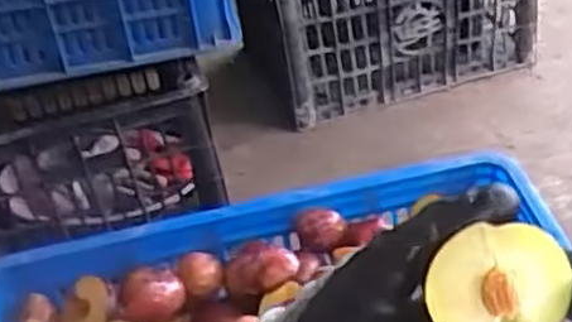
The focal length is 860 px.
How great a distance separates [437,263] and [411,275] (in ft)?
0.043

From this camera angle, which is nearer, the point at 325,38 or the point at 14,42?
the point at 14,42

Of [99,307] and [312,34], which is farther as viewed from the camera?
[312,34]

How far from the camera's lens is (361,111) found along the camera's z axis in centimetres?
152.2

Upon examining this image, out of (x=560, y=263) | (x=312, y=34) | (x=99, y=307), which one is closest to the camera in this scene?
(x=560, y=263)

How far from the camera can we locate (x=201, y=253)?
0.862 meters

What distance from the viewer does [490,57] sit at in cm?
152.3

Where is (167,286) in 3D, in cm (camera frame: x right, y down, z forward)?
(-11.1, 11.8, 82.1)

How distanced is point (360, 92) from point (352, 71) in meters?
0.049

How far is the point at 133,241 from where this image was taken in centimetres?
85.3

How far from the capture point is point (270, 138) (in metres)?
1.512

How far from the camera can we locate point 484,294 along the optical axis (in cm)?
30.5

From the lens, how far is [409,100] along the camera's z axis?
152.6 centimetres

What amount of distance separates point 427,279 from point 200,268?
1.807 ft

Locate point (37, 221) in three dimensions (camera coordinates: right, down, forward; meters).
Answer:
(-0.317, 0.079, 1.144)

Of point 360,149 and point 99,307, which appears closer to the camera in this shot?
point 99,307

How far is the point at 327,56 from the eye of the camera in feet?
4.746

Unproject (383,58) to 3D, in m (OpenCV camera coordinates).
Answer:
(0.168, -0.176, 1.476)

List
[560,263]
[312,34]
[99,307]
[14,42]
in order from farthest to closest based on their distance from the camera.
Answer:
[312,34]
[14,42]
[99,307]
[560,263]

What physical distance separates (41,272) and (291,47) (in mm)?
641

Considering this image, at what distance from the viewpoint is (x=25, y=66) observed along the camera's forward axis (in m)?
1.089

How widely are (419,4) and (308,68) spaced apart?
212 millimetres

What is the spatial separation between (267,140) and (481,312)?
1213mm
